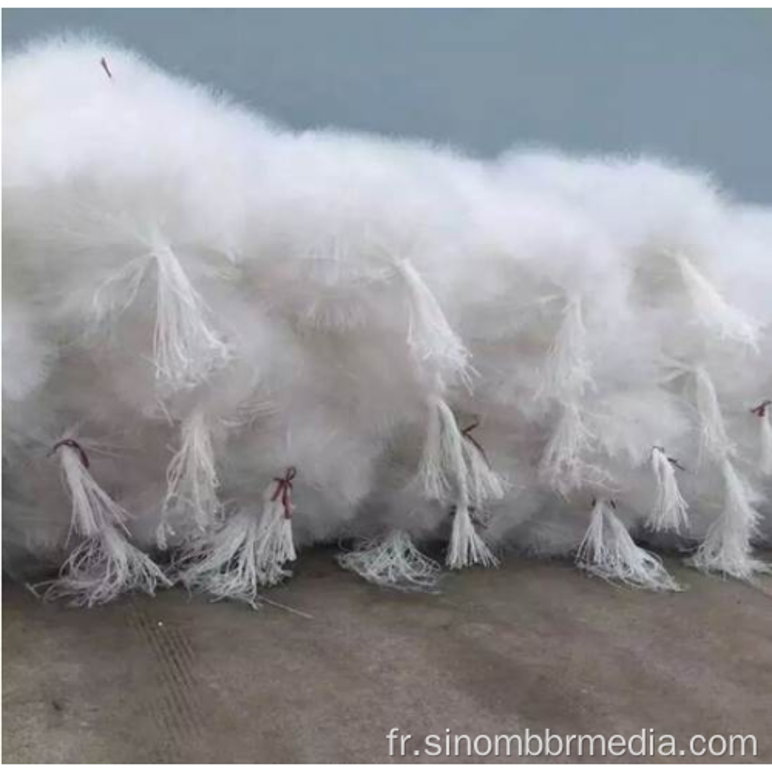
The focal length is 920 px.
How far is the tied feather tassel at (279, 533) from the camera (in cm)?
118.3
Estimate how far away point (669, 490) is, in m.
1.298
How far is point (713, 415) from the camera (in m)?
1.326
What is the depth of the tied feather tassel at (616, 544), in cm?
134.7
